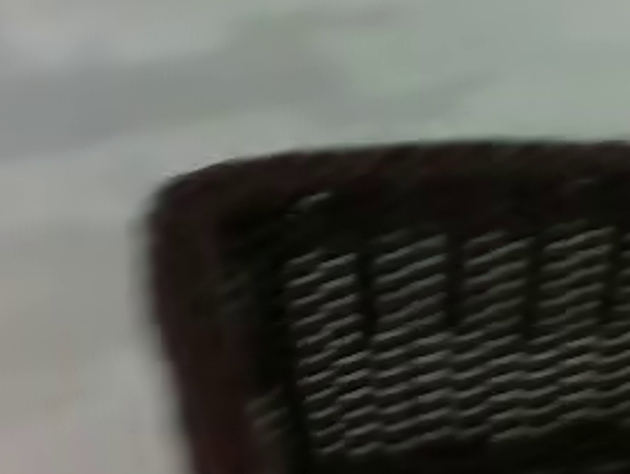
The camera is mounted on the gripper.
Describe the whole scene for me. A dark object with a rounded corner and a thick border fills the lower right of the view, and its inner part has rows of thin, light slanting lines. Behind it is a pale grey surface with soft, faint shadows. The whole image is blurry, and the object runs out of the frame.
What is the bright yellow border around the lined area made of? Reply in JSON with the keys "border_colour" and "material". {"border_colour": "very dark brown or black, not bright yellow", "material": "can't tell from this blurry photo"}
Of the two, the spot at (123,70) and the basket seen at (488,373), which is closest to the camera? The basket seen at (488,373)
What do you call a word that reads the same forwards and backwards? A palindrome
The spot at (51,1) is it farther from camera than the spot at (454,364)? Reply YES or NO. YES
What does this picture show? It is a blurry close-up of the corner of a dark, dull reddish-brown or black object with a slatted or woven-looking middle, against a pale grey background.
